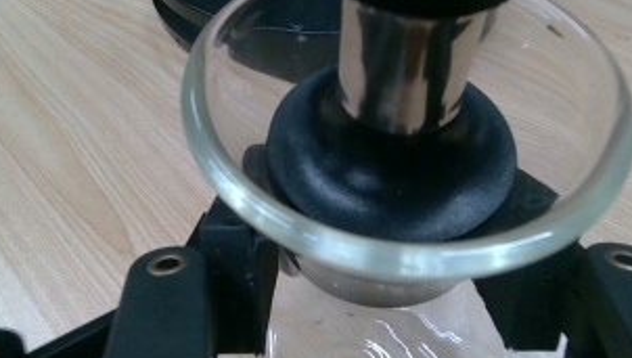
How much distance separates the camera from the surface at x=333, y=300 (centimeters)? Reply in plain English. Relative to the camera, the surface at x=333, y=300 sits at a depth of 18.4 cm.
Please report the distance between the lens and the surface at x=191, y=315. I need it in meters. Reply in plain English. Looking through the camera, the surface at x=191, y=315 is about 0.061 m away.
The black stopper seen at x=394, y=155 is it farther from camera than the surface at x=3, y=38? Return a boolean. False
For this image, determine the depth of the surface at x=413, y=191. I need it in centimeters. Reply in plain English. Measured from the camera, the surface at x=413, y=191 is 7.1 cm away.
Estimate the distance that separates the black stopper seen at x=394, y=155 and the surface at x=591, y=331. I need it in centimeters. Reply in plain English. Between the black stopper seen at x=394, y=155 and the surface at x=591, y=331, the distance is 3.9 cm.
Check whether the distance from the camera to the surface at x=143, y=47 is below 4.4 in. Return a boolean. False
